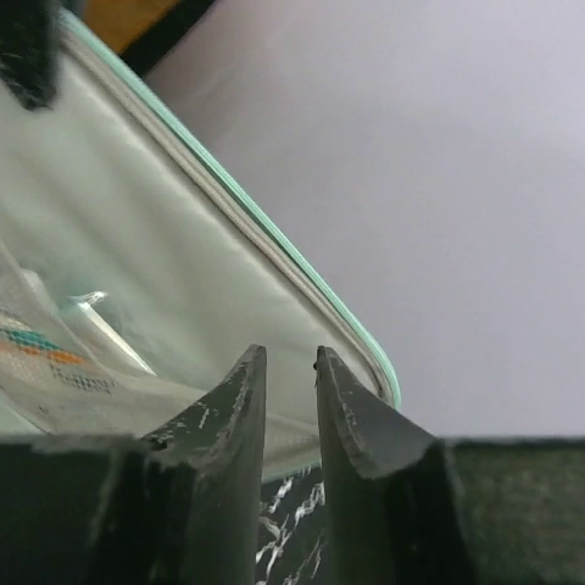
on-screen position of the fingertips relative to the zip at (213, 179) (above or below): below
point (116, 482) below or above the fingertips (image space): below
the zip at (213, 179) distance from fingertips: 2.9 inches
